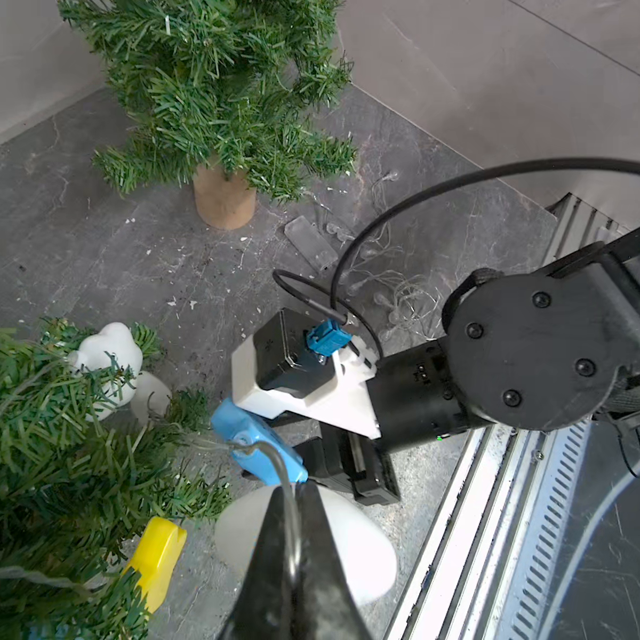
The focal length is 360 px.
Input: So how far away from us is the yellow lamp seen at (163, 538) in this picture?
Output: I'd estimate 6.9 inches.
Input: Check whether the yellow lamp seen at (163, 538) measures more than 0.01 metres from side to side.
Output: Yep
